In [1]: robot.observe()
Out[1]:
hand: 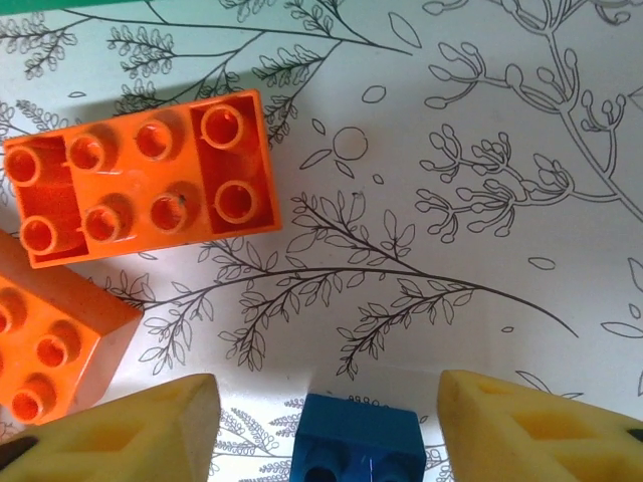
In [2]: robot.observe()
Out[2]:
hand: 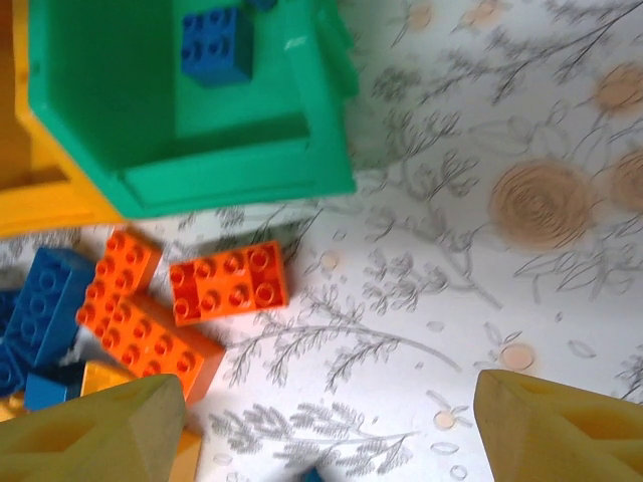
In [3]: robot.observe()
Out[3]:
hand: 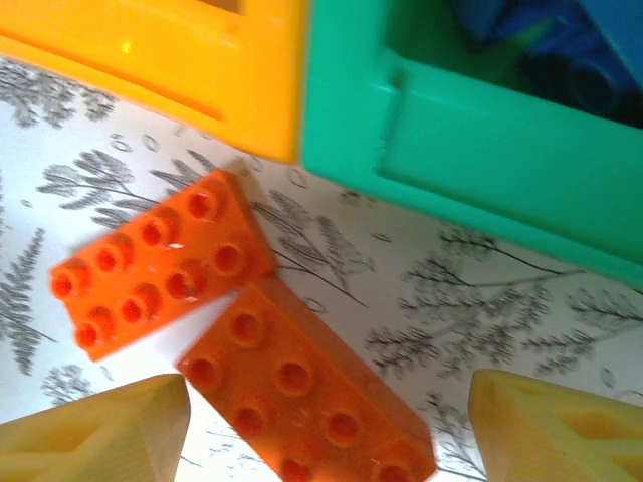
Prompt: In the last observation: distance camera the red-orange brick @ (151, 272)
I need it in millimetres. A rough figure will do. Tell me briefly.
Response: Approximately 110 mm.

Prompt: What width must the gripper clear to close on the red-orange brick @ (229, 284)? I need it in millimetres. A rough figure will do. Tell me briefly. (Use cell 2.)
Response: 31 mm, roughly.

